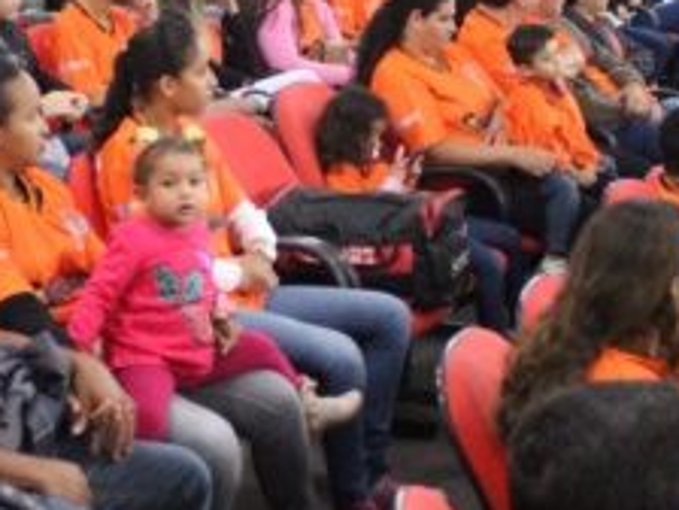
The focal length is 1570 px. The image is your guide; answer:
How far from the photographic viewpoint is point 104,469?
270cm

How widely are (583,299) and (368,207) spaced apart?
1637 mm

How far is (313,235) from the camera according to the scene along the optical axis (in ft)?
13.7

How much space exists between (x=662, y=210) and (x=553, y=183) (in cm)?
225

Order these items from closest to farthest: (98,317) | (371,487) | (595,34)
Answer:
(98,317)
(371,487)
(595,34)

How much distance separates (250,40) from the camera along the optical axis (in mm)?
6125

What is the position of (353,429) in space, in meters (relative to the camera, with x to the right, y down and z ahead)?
(0.03, 0.39, 3.51)

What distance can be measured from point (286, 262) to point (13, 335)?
1.30 m

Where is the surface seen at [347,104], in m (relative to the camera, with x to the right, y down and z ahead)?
(0.02, -0.43, 4.48)

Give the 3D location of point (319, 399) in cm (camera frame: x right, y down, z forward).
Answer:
(-4, 31, 337)

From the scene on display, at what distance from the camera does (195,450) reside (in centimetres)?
295

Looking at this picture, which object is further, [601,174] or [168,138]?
[601,174]

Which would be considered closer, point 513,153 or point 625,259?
point 625,259

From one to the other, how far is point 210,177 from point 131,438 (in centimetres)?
104

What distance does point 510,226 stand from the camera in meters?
4.82

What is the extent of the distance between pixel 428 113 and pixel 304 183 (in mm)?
586

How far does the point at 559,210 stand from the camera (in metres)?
4.83

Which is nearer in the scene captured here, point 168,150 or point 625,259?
point 625,259

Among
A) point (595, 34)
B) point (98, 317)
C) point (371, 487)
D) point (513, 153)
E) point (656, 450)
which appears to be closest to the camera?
point (656, 450)

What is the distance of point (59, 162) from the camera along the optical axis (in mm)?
4400

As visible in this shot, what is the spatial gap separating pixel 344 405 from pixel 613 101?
299 centimetres

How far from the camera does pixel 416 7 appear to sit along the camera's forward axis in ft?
16.4

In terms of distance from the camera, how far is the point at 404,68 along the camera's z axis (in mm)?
4924
